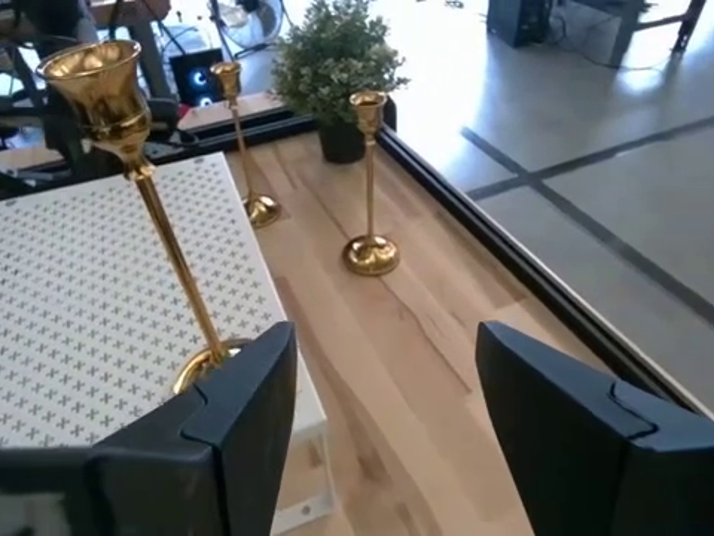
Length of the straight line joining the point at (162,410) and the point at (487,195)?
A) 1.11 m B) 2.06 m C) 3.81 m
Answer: B
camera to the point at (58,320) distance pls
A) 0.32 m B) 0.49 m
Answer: A
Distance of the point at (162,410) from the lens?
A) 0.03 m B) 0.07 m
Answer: B
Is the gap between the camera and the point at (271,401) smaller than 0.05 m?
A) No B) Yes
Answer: A
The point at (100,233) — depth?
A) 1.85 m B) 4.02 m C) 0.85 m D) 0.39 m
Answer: D
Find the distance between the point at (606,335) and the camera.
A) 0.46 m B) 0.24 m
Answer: A
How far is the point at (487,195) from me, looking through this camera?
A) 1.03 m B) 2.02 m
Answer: B
